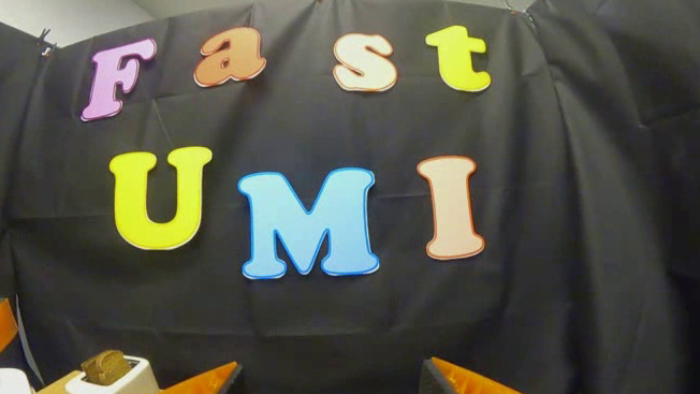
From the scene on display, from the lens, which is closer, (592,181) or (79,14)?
(592,181)

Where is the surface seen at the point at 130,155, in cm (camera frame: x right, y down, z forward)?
(-65.8, -15.6, 89.4)

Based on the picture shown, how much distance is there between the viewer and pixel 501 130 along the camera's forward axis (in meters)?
0.996

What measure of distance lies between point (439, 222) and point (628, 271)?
55.0 cm

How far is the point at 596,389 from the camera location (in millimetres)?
583

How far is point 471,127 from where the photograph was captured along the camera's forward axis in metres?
1.004

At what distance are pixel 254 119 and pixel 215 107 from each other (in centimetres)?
14.1

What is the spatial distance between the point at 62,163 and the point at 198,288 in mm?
639

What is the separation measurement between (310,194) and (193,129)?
433 millimetres

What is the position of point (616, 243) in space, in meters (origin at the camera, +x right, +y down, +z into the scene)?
(0.684, 0.116, 0.688)

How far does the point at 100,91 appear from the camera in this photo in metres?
0.877

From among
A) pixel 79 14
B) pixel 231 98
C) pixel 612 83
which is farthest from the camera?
pixel 79 14

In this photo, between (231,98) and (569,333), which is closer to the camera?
(569,333)

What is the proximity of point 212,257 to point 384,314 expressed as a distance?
51.2 cm

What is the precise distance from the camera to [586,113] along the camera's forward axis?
84.9 centimetres

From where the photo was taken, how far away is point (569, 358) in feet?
2.414

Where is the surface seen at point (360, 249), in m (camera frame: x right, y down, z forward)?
(0.028, 0.159, 0.922)

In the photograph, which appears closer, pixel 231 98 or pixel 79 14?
pixel 231 98

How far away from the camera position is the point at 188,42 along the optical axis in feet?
3.239

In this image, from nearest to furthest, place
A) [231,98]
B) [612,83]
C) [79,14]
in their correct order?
[612,83] → [231,98] → [79,14]

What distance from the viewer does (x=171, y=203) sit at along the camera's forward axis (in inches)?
36.53

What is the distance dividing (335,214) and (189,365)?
67.6cm

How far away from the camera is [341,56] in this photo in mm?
1052
